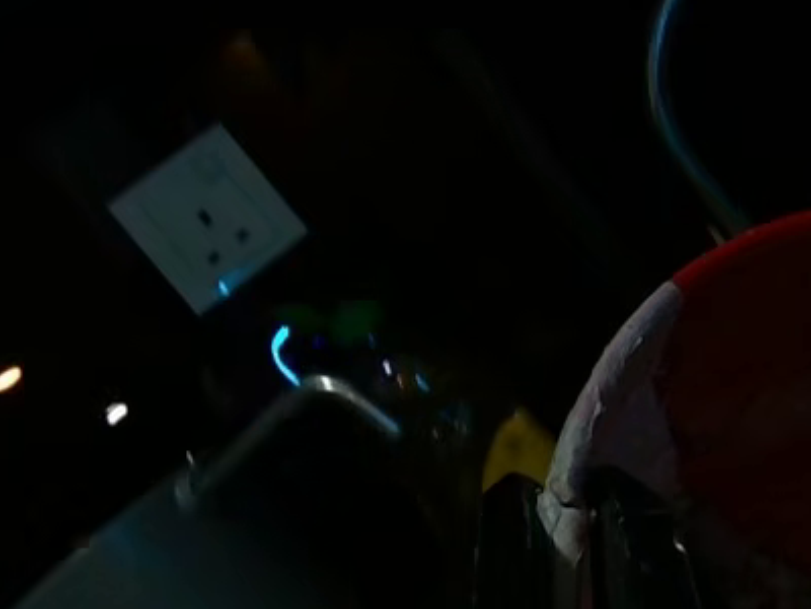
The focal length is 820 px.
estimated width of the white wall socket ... 8.0 centimetres.
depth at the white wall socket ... 46.9 centimetres.
